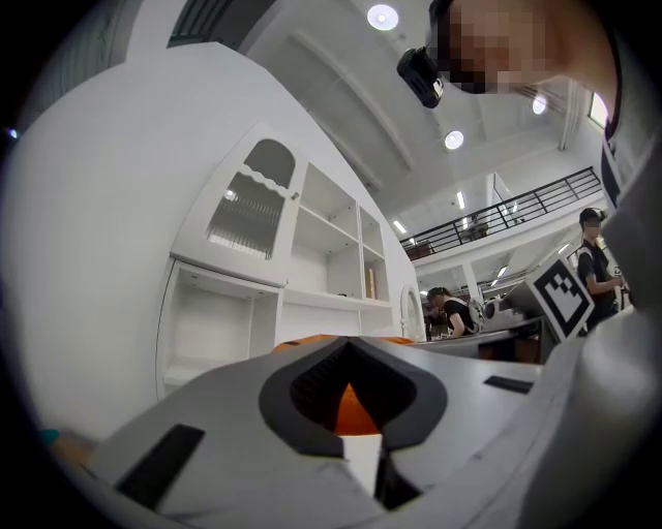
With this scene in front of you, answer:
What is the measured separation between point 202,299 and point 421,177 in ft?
15.385

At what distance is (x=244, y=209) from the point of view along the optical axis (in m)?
0.384

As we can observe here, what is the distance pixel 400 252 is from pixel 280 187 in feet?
6.053

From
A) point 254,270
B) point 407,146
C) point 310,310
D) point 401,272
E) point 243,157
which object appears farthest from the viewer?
point 407,146

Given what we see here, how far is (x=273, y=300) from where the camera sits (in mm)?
420

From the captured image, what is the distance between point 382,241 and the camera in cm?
99.6

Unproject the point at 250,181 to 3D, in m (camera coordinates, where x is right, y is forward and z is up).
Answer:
(-0.267, 0.415, 0.253)

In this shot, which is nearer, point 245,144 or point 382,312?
point 245,144

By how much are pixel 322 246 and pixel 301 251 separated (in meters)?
0.114

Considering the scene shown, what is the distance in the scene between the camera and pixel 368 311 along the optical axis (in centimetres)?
94.7

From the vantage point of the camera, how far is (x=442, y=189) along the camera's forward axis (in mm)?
3625

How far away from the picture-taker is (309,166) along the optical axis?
0.702 meters

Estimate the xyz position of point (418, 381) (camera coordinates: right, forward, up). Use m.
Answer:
(0.034, 0.052, -0.050)

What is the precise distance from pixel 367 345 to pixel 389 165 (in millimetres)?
4387

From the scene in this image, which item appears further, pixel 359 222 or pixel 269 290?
pixel 359 222

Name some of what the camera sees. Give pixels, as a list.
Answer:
- pack (352, 408)

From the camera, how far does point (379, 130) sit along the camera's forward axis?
2.714m

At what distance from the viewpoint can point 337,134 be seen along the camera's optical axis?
2.861 meters
